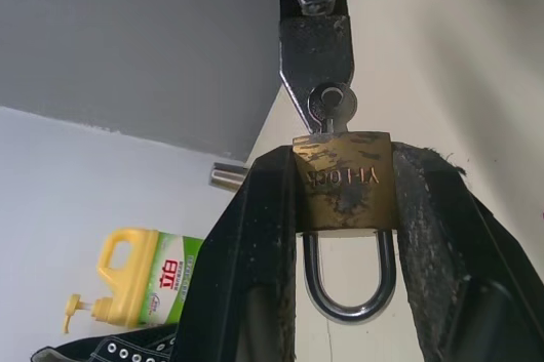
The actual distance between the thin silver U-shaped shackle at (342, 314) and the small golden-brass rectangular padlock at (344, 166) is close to 36 mm.
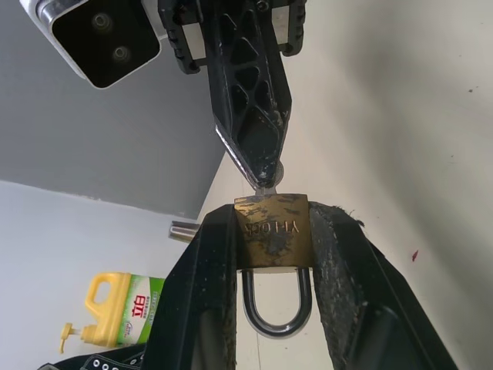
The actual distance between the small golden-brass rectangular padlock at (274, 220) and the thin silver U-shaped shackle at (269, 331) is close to 36 mm.
